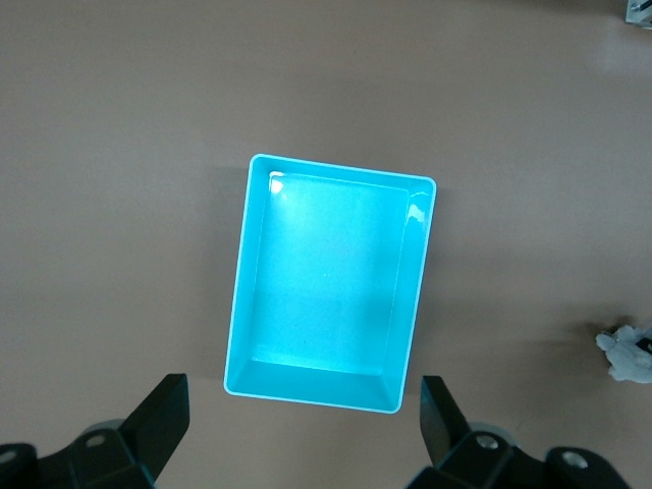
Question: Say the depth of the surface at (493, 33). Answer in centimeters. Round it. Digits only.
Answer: 59

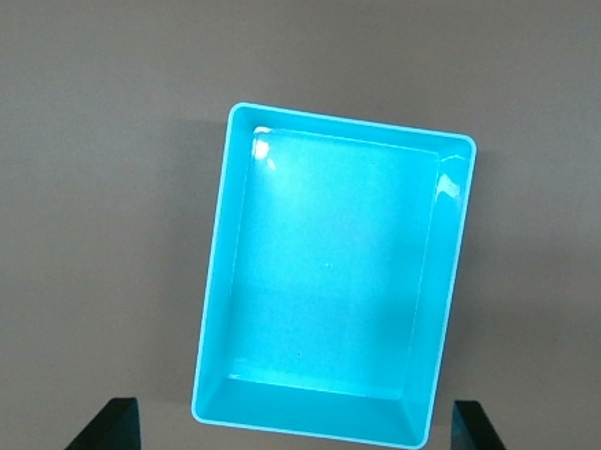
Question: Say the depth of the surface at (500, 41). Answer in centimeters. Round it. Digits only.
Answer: 60

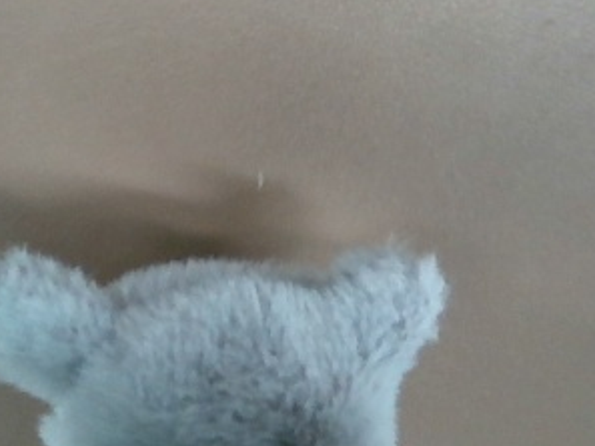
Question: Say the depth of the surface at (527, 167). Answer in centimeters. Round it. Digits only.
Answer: 20

